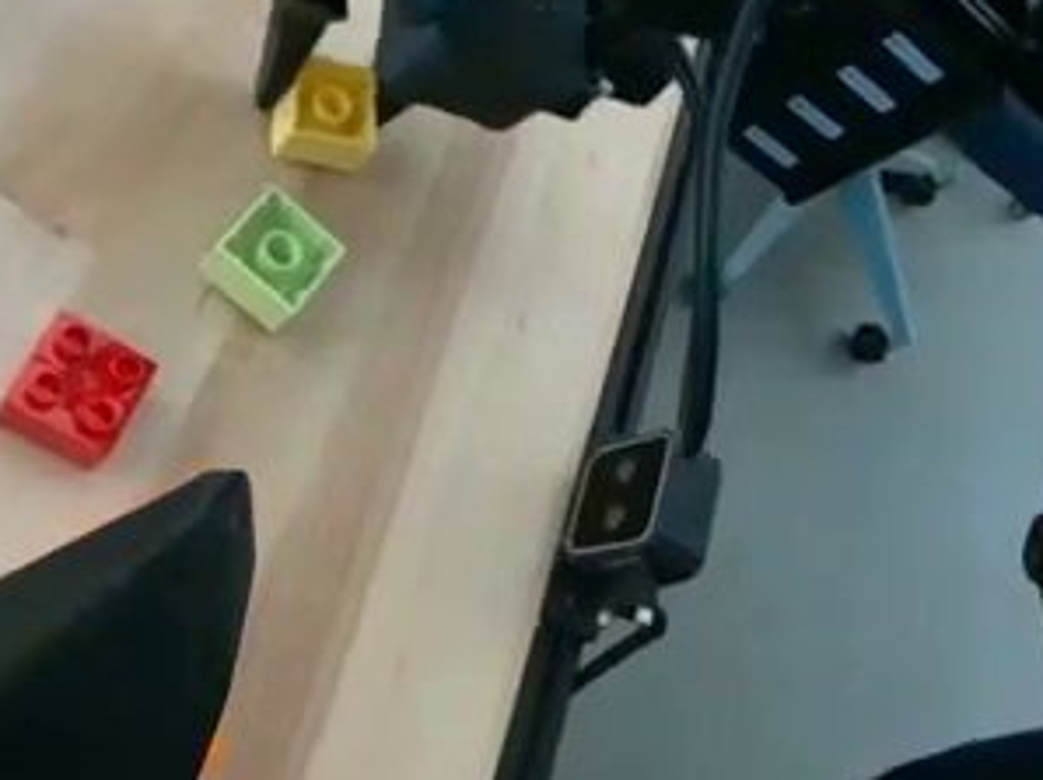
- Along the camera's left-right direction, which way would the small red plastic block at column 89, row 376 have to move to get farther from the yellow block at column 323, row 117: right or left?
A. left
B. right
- A. left
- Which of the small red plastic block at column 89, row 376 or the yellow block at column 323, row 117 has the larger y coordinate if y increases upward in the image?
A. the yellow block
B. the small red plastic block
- A. the yellow block
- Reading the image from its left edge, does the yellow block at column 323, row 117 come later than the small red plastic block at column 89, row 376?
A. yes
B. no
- A. yes
